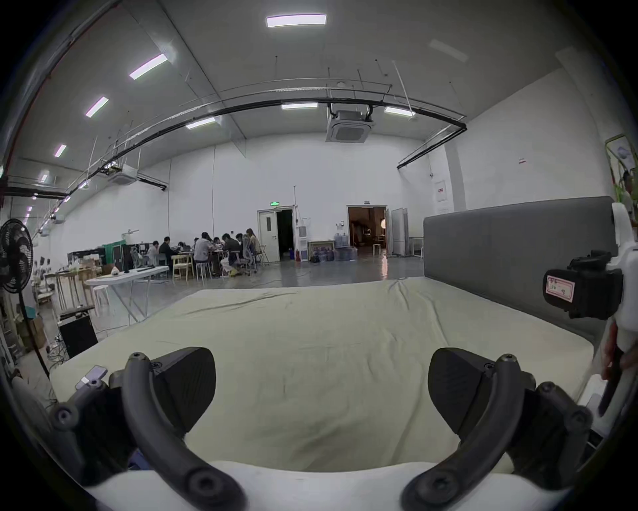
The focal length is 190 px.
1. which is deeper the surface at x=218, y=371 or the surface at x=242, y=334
surface at x=242, y=334
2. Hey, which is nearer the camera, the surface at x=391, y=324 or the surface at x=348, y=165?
surface at x=391, y=324
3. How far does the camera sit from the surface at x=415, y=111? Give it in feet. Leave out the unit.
10.3
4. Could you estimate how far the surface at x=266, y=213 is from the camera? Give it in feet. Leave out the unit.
23.4
